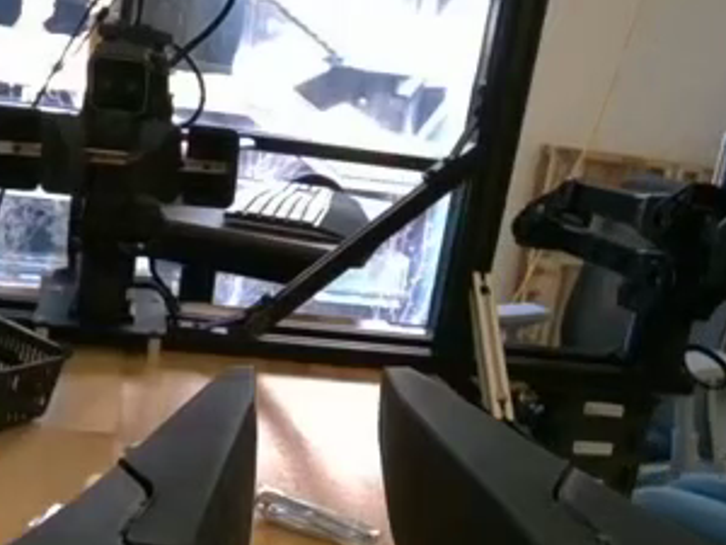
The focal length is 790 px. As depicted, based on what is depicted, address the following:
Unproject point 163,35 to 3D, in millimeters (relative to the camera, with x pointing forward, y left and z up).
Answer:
(652, 172, 204)

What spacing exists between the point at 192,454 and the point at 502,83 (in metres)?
0.74

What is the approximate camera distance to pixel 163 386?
2.162 ft

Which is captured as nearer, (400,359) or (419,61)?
(400,359)

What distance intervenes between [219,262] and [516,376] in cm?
40.5

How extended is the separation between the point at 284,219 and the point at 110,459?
59.7 cm

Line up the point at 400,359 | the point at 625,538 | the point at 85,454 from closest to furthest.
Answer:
the point at 625,538 < the point at 85,454 < the point at 400,359

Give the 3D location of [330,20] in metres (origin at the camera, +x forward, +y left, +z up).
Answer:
(2.969, 0.132, 0.952)

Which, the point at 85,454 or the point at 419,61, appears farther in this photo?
the point at 419,61

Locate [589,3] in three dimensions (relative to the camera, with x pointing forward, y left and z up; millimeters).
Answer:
(2839, -766, 930)

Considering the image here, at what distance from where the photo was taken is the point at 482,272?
2.669ft

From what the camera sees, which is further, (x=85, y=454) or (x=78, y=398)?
(x=78, y=398)

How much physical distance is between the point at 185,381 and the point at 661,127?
105.60 inches

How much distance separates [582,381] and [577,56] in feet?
7.40

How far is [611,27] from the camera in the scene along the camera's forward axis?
9.430 feet

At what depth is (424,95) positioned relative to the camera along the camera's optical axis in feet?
10.32

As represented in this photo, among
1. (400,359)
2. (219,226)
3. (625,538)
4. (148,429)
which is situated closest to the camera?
(625,538)

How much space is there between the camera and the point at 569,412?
33.96 inches

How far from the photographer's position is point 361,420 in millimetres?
672

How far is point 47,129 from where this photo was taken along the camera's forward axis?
56.0 cm

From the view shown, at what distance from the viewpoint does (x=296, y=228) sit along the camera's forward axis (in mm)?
1062

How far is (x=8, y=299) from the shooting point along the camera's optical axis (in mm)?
751

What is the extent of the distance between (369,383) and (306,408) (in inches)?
3.96
